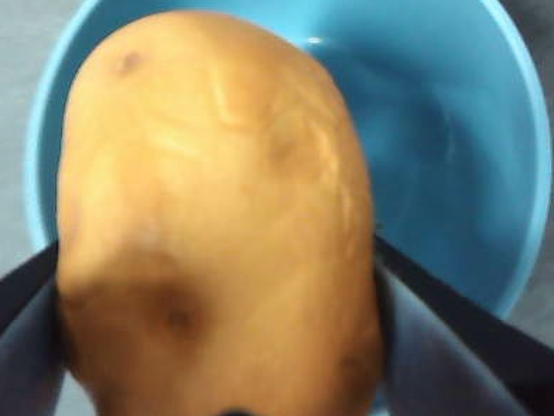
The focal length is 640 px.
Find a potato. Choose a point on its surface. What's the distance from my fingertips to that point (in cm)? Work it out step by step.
Where the fingertips would meet: at (228, 248), depth ≈ 13.4 cm
Potato: at (215, 215), depth ≈ 8.8 cm
Forward = object depth − fingertip depth = 8.8 − 13.4 = -4.6 cm
Right of the fingertips ≈ -0.2 cm
Down from the fingertips ≈ -1.3 cm
Straight-line distance = √(forward² + right² + down²) = √((-4.6)² + (-0.2)² + (-1.3)²) = 4.8 cm
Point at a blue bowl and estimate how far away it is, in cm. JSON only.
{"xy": [426, 57], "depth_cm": 16.6}
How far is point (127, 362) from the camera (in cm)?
9.0
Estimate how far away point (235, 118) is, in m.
0.091
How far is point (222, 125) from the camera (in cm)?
9.0
